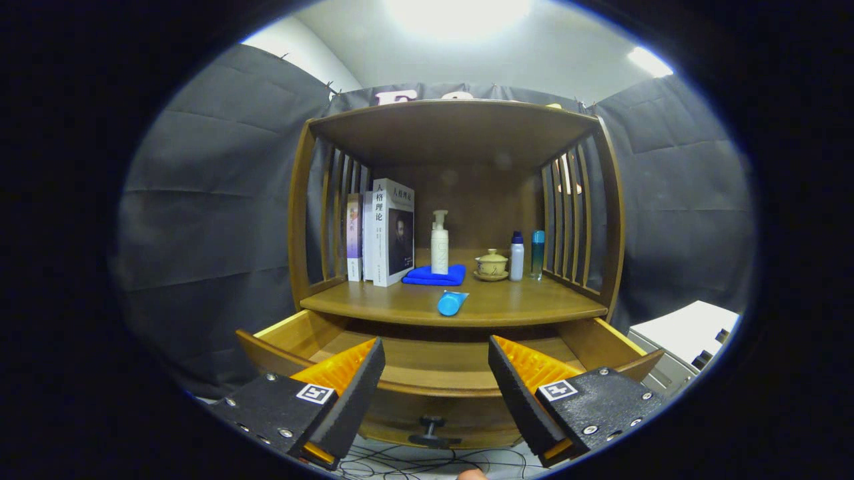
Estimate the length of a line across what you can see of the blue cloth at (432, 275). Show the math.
True size: about 13.9 cm
Endpoints: (407, 275), (464, 275)
Size in pixels = 464 - 407 = 57 px
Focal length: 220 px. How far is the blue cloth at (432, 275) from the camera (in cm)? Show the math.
Distance from the camera = focal length * true size / size in pixels = 220 * 13.9 / 57 = 53.6 cm
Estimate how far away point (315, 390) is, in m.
0.06
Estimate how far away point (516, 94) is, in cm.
115.2
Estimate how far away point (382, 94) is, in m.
1.28
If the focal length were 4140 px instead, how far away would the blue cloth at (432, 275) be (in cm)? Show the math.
Distance from the camera = focal length * true size / size in pixels = 4140 * 13.9 / 57 = 1009.6 cm
